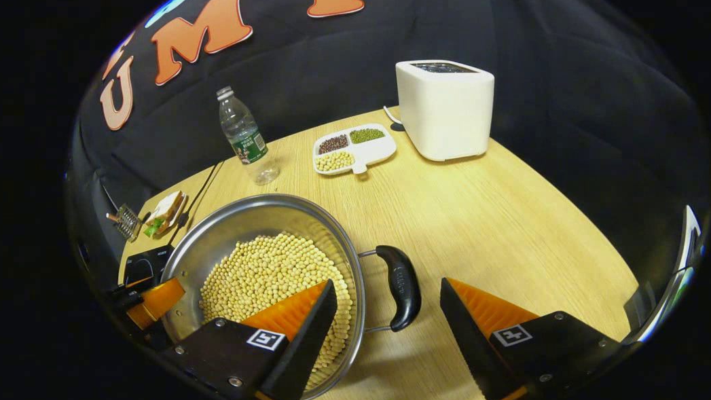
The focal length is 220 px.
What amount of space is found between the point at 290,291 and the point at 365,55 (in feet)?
2.108

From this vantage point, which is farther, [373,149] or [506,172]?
[373,149]

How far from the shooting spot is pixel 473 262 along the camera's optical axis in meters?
0.190

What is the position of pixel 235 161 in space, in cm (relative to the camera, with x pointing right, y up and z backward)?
(-35.0, 12.0, -55.2)

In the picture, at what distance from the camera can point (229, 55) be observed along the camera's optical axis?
38.9 centimetres

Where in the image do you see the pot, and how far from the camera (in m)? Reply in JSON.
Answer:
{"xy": [247, 213], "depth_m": 0.252}

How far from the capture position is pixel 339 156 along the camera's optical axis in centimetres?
37.9

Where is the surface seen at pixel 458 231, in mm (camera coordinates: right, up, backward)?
(115, -42, -223)

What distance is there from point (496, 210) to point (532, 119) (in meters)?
0.546

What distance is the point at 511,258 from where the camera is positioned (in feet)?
0.581

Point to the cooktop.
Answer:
(142, 269)

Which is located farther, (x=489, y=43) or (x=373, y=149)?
(x=489, y=43)

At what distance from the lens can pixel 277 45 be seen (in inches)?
16.30

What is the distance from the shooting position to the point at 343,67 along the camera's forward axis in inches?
20.04

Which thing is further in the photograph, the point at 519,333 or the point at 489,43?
the point at 489,43

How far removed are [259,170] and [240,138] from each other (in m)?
0.082

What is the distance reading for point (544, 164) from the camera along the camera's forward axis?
500 millimetres

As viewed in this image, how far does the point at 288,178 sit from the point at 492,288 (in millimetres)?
377

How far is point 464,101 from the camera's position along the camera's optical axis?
0.229 meters
